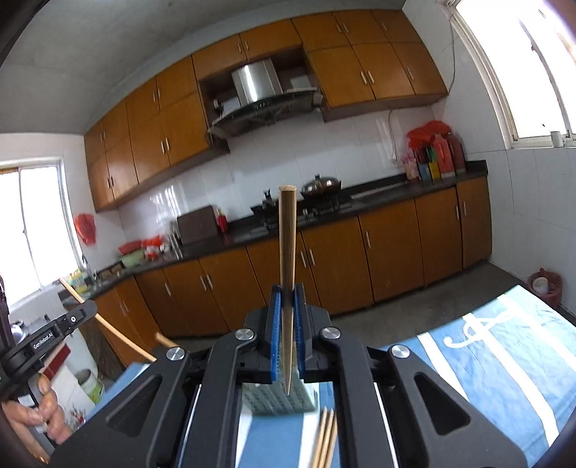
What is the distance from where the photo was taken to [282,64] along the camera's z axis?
61.51 inches

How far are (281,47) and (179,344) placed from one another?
267.7 cm

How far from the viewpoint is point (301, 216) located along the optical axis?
1.57 metres

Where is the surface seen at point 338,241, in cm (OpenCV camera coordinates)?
(32.5, 4.5, 140.7)

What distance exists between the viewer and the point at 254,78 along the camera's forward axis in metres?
1.44

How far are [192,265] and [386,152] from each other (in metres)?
1.86

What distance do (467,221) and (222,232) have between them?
6.808 ft

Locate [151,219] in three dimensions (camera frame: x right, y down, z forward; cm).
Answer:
(-149.4, -16.1, 213.4)

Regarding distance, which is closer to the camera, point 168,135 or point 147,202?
point 168,135

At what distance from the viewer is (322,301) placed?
4.987 feet

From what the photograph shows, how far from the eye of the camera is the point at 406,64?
123.6cm

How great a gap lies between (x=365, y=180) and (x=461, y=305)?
4.235 feet

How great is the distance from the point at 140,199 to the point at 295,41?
2.21 m

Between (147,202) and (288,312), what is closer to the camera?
(288,312)

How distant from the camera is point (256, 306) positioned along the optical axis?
156.9 cm

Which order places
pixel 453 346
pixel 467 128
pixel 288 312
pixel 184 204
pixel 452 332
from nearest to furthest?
1. pixel 288 312
2. pixel 453 346
3. pixel 452 332
4. pixel 467 128
5. pixel 184 204

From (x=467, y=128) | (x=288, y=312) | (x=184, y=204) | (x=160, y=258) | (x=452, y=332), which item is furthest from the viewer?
(x=184, y=204)

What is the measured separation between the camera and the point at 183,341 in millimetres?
1729

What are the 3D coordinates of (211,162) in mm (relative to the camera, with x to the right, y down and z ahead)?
(-719, -668, 1945)

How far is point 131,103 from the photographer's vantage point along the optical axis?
1.49 m

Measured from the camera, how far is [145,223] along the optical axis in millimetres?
2153

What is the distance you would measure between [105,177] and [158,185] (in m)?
0.63

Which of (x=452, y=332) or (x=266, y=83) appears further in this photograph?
(x=266, y=83)
